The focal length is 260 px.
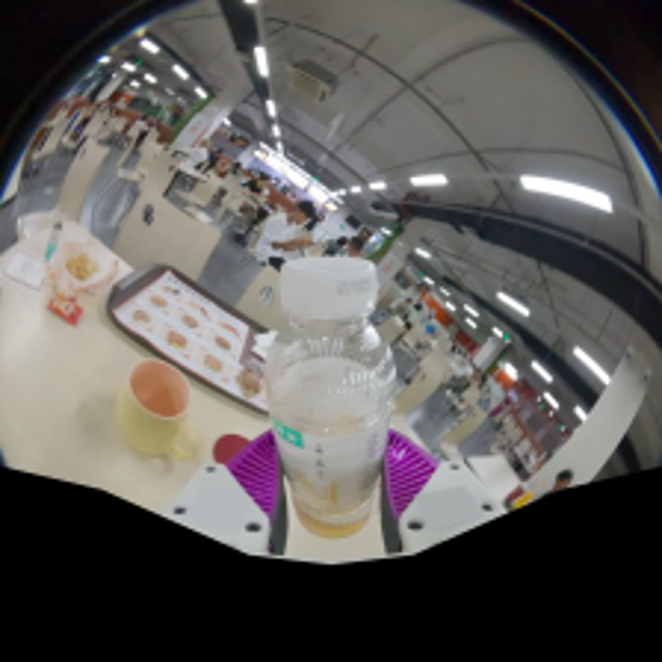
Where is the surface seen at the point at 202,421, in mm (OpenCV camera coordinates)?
(-198, 140, 345)

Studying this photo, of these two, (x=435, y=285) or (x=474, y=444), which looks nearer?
(x=474, y=444)

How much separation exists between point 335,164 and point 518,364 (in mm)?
8001

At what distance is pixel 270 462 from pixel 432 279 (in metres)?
8.425

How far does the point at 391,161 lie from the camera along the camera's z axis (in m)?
4.804

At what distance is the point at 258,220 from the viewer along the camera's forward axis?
436.6 centimetres

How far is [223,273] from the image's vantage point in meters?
2.679

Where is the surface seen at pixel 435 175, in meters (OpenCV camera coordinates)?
(1.650, -2.437, 3.299)

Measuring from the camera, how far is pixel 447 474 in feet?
0.274

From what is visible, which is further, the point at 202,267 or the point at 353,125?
the point at 353,125

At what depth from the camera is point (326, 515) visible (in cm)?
11.2

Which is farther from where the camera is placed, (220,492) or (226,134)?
(226,134)

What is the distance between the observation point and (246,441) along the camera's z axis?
37.5 cm

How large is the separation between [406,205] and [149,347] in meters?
7.146

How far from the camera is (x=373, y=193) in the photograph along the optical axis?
7.139 metres

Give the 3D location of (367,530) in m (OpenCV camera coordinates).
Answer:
(0.067, 0.365, 0.360)

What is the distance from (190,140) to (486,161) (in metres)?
6.533

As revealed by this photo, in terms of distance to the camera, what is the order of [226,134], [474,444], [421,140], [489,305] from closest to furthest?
1. [421,140]
2. [474,444]
3. [226,134]
4. [489,305]

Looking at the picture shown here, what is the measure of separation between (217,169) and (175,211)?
4927mm

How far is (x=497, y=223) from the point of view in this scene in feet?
11.027

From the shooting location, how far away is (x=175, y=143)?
13.823 ft

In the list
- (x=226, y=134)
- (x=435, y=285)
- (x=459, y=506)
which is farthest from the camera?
(x=435, y=285)

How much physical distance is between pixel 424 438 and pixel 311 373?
335.3 centimetres
